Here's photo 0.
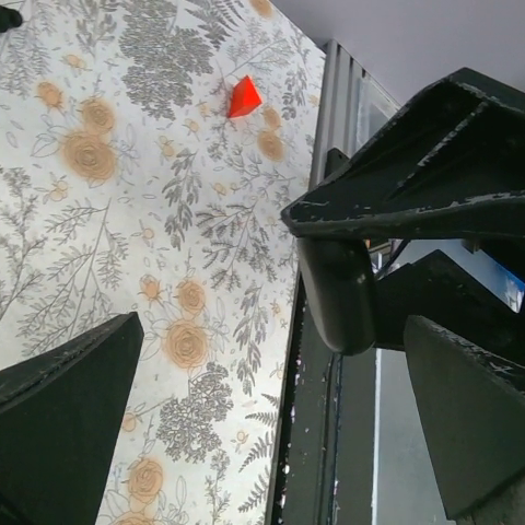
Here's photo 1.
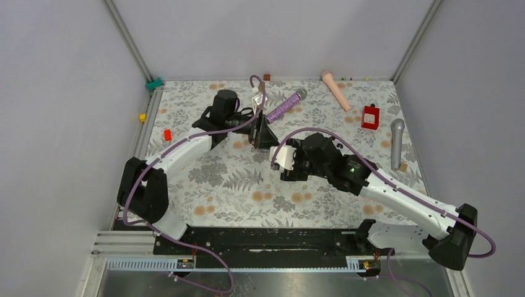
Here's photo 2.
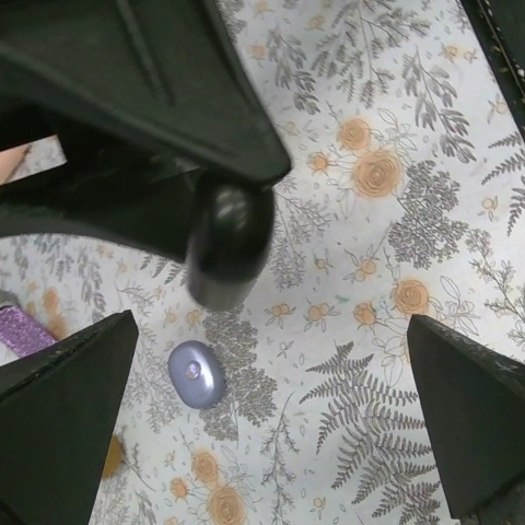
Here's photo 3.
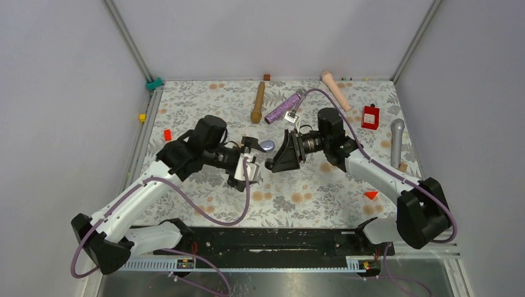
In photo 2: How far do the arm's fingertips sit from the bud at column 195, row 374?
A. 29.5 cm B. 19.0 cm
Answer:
A
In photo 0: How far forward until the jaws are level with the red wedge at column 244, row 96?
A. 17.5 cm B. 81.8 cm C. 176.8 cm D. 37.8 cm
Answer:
D
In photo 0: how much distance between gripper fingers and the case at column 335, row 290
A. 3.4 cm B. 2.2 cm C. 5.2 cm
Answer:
A
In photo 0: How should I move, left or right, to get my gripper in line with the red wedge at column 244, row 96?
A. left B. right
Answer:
A
